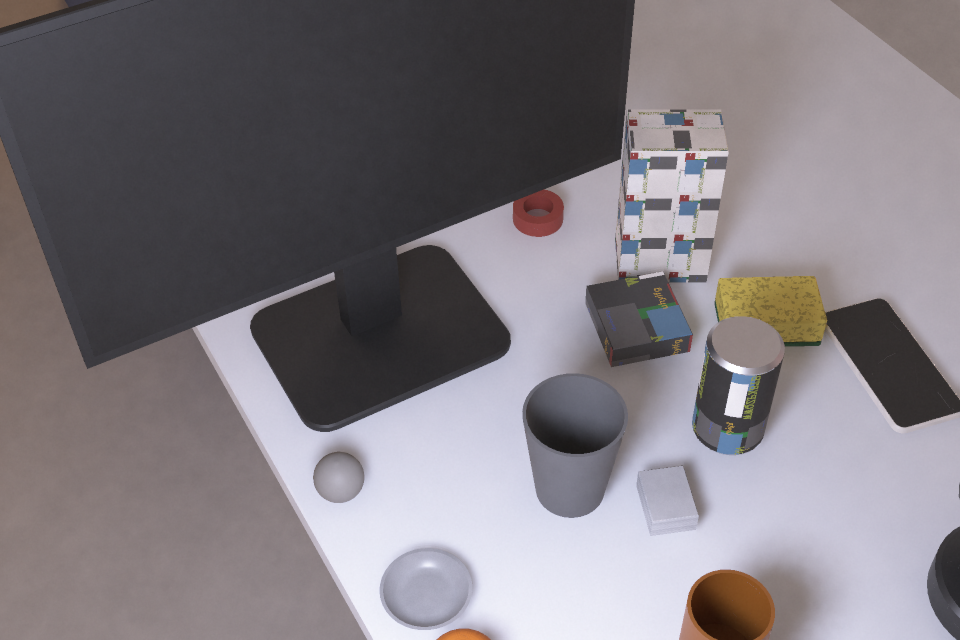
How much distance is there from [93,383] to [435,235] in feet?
2.908

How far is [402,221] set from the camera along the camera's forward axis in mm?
1173

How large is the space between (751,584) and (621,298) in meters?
0.359

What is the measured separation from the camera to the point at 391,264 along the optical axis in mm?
1220

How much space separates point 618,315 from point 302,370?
1.009 ft

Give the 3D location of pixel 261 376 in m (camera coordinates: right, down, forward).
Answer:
(-0.209, 0.054, 1.241)

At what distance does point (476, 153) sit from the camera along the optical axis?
3.814 ft

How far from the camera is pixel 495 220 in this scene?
1381mm

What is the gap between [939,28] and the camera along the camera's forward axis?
262.1cm

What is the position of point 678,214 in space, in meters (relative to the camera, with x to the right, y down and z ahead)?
(0.191, -0.101, 1.246)

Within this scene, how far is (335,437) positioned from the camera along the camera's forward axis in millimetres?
1191

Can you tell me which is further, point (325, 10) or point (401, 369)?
point (401, 369)

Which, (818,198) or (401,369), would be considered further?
(818,198)

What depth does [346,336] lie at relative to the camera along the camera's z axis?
1.261 m

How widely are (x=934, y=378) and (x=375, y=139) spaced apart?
57.0 centimetres

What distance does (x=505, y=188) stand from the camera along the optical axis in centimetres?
121.4
